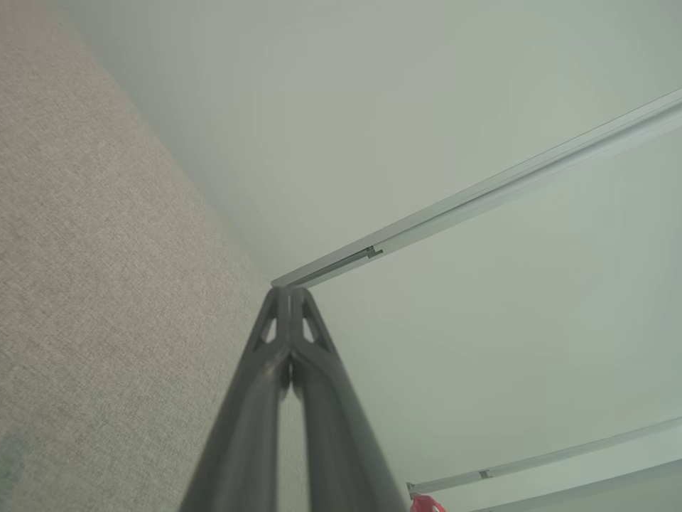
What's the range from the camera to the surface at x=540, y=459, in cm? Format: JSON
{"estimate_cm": 123.0}
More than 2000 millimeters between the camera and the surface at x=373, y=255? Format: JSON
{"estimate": false}
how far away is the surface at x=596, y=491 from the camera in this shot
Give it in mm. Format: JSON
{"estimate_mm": 1219}
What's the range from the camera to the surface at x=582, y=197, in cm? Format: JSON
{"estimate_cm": 79.1}
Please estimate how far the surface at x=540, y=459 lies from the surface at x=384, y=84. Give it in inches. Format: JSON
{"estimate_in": 52.1}
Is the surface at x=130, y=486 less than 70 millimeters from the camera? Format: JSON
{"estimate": false}
